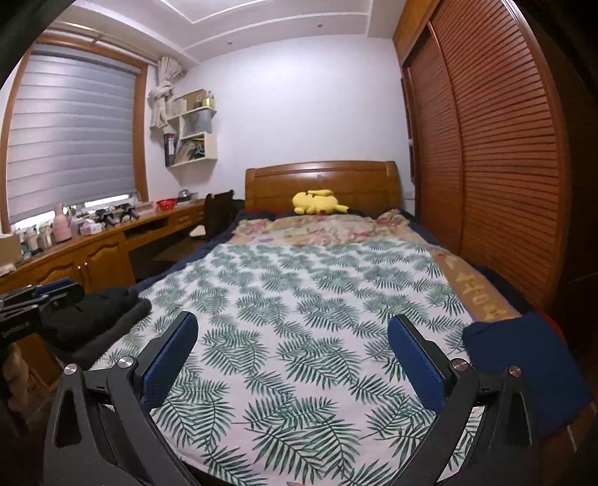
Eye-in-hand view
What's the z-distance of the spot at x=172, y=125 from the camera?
It's 2.03 meters away.
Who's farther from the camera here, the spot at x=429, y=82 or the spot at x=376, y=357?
I'd go with the spot at x=429, y=82.
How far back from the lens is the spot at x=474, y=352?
It's 0.32 meters away.
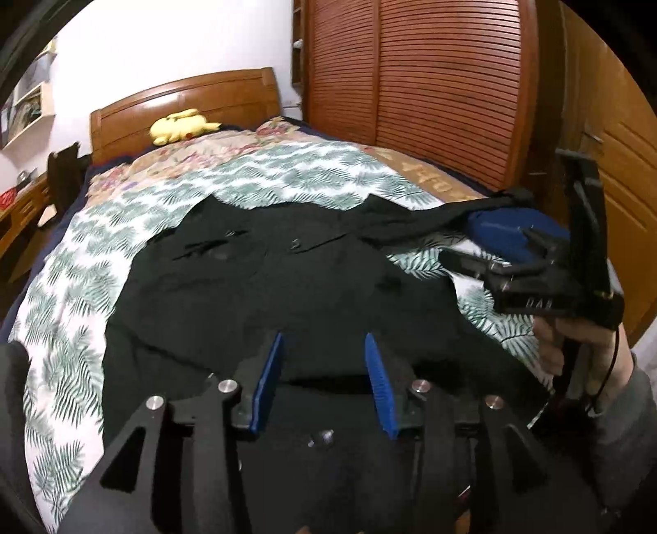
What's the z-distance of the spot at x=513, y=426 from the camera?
It's 0.05 meters away.
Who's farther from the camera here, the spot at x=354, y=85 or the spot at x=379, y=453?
I'd go with the spot at x=354, y=85.
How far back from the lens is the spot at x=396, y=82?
It's 0.80 meters away.
